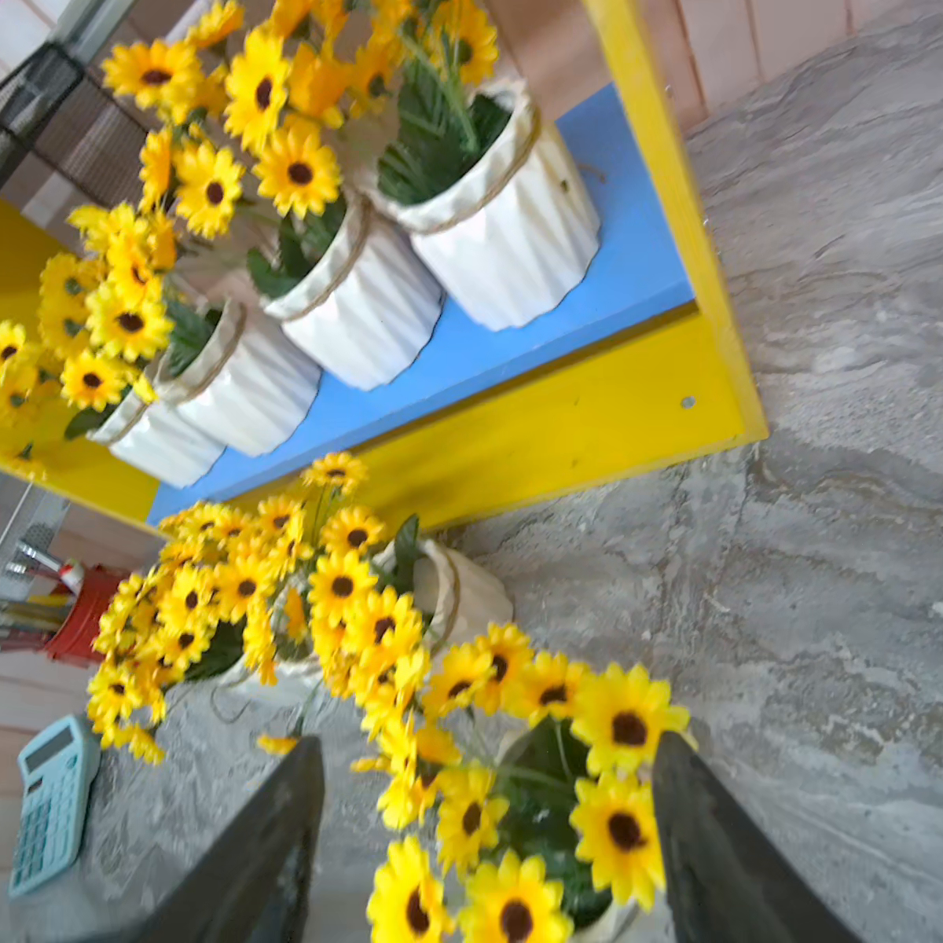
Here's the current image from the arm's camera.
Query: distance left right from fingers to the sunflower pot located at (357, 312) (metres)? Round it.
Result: Should be 0.08 metres left.
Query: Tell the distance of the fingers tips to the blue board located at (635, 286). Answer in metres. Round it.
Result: 0.23 metres from the fingertips.
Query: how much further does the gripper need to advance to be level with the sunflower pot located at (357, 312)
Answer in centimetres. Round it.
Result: Estimated 26 centimetres.
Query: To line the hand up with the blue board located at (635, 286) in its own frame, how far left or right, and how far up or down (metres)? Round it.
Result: It's 0.07 metres right and 0.04 metres up.
